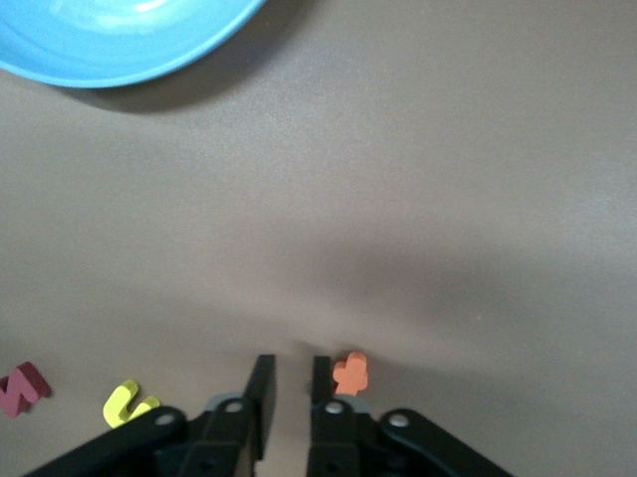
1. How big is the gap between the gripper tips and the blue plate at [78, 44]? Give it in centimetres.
18.0
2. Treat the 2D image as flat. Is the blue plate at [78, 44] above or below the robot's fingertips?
above
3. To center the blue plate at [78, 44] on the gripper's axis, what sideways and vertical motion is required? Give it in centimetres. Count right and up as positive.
(-10.0, 14.7)
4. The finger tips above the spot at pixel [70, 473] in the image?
yes
